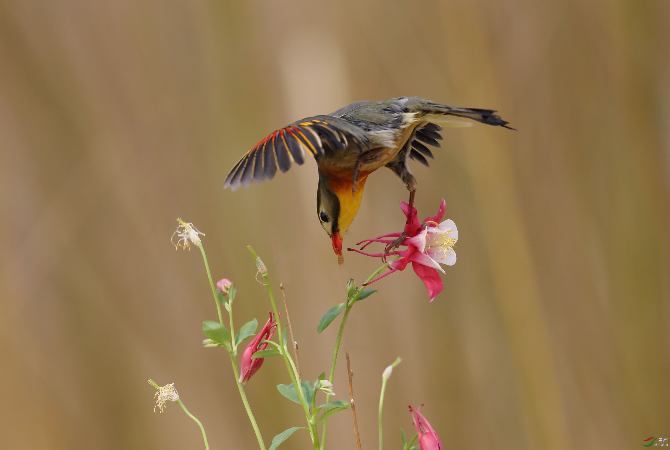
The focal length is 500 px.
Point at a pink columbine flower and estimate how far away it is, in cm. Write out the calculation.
Position in the image: (421, 247)
Opposite edges: (347, 249), (457, 240)
Size in pixels = sqrt((457 - 347)^2 + (249 - 240)^2) = 110 px
Physical size ≈ 5.4 cm
Distance from the camera = focal length * physical size / size in pixels = 500 * 5.4 / 110 = 24.5 cm
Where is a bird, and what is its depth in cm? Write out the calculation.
Position in the image: (356, 151)
Opposite edges: (225, 187), (494, 111)
Size in pixels = sqrt((494 - 225)^2 + (187 - 111)^2) = 280 px
Physical size ≈ 14.7 cm
Distance from the camera = focal length * physical size / size in pixels = 500 * 14.7 / 280 = 26.2 cm
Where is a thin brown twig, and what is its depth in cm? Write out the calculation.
Position in the image: (291, 331)
Opposite edges: (281, 283), (301, 381)
Size in pixels = sqrt((301 - 281)^2 + (381 - 283)^2) = 100 px
Physical size ≈ 4.5 cm
Distance from the camera = focal length * physical size / size in pixels = 500 * 4.5 / 100 = 22.5 cm
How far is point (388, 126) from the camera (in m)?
0.259
